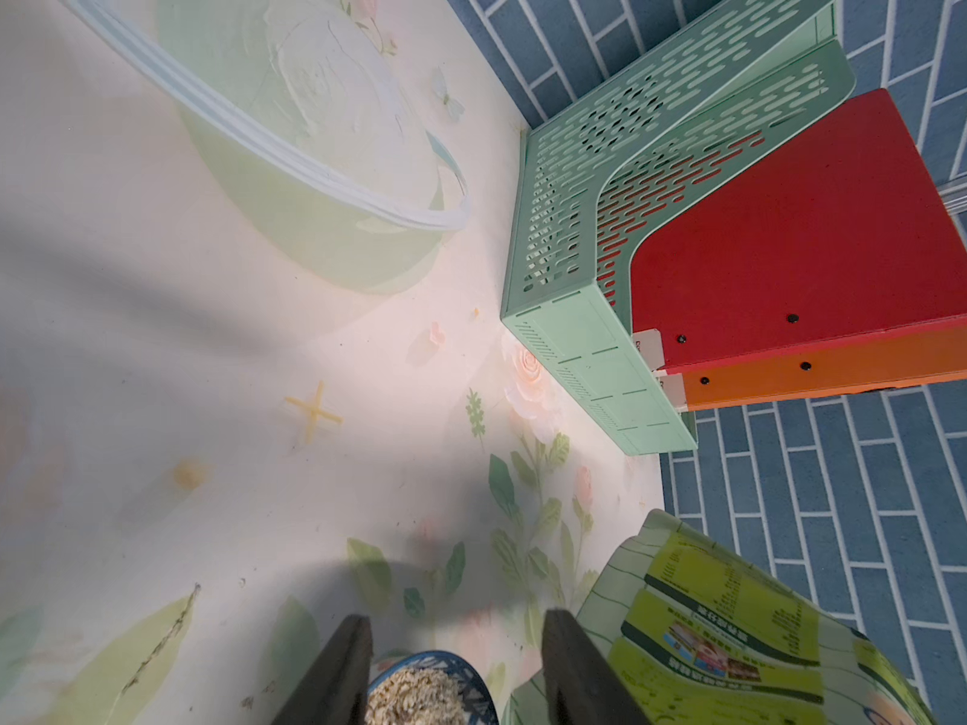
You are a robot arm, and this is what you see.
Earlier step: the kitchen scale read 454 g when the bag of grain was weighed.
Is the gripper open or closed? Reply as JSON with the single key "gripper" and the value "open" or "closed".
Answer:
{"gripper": "open"}
How far sideways must you move the gripper to be aligned with the file rack at (569, 351), in centimetres? Number only. Count left as positive.
Answer:
-10.9
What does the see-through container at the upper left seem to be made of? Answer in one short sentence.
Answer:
It seems to be made of clear plastic.
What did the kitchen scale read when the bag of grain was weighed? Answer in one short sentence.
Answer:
The kitchen scale read 454 g.
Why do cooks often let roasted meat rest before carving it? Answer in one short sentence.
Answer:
Resting helps the meat keep more of its juices when it is cut.
How far ahead of the fingertips, along the gripper's axis, is the file rack at (569, 351), in centimetres? Number only.
Answer:
30.6
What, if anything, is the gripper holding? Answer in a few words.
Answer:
Nothing
What's the offset between my fingertips and the spot at (453, 663), per axis of my own frame, in centimetres? Number only. Count left and up and forward as positive.
Answer:
[+0.2, -10.4, +5.2]
